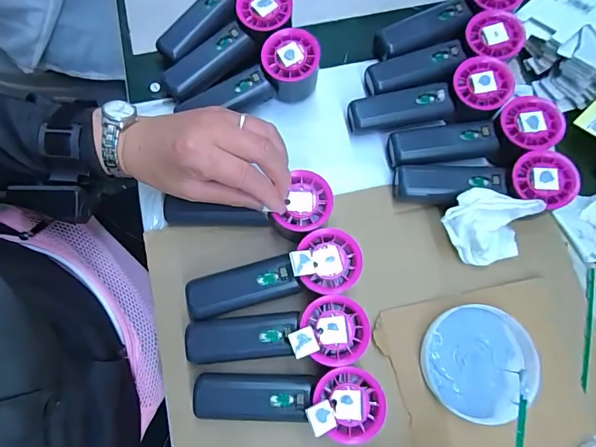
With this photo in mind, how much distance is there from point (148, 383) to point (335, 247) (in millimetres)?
236

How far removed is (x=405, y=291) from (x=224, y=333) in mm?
179

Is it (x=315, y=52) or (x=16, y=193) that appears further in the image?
(x=315, y=52)

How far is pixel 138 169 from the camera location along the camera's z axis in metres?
0.33

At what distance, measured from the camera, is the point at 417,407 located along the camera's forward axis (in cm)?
37.1

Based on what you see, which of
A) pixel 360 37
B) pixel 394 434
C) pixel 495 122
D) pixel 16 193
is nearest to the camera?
pixel 16 193

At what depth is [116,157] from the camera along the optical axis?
333 mm

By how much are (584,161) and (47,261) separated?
0.58 m

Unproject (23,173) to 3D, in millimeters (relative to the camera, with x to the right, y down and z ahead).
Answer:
(-238, -43, 333)

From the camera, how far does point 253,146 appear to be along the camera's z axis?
309 millimetres

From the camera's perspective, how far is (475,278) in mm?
411

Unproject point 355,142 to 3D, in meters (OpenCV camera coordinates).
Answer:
(0.061, -0.087, 0.438)

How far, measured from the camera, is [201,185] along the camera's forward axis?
1.093 feet

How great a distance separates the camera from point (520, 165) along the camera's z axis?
396mm

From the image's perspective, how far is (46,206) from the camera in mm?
337

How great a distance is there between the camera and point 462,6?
1.472 ft

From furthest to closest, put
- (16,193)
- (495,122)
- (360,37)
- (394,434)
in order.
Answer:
(360,37)
(495,122)
(394,434)
(16,193)

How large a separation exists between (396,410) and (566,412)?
158 millimetres

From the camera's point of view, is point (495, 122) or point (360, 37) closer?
point (495, 122)

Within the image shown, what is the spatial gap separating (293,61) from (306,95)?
0.05 meters

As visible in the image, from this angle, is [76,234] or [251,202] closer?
[251,202]

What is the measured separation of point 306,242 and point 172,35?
26.4 centimetres

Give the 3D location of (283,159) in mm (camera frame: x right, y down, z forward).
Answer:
(-13, -52, 329)
